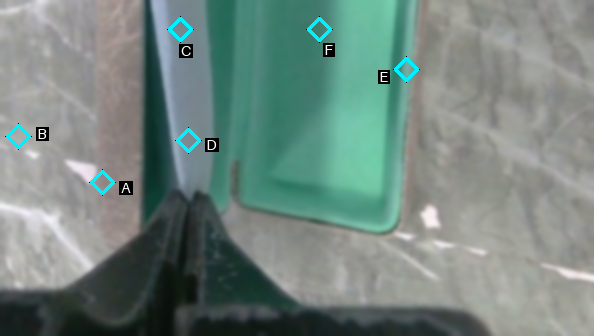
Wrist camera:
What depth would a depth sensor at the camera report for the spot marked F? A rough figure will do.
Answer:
200 mm
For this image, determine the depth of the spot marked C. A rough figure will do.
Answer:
128 mm
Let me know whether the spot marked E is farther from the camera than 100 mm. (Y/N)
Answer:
Y
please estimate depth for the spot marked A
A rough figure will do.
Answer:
145 mm
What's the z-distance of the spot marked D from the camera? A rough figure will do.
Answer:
137 mm
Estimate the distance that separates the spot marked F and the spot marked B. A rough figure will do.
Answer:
175 mm
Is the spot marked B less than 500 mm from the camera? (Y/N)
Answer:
Y
